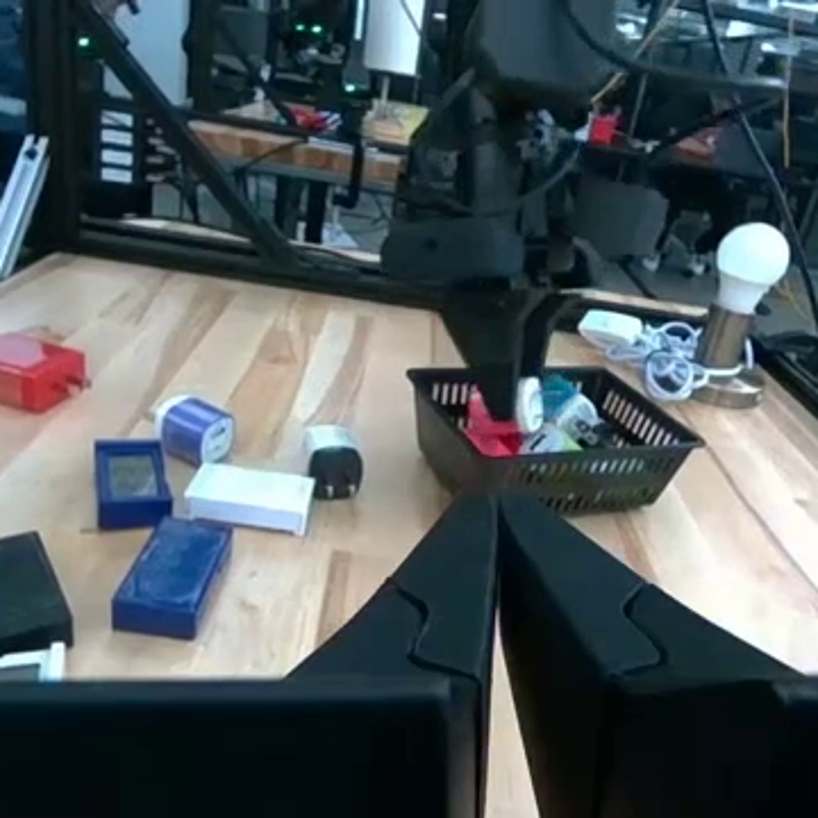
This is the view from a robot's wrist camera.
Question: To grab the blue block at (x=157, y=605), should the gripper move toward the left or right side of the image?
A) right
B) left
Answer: B

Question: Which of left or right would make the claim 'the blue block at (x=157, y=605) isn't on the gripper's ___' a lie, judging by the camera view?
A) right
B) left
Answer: B

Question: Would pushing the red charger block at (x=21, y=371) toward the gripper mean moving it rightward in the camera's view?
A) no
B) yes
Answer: B

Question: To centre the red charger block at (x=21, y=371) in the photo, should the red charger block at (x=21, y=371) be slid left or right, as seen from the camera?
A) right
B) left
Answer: A

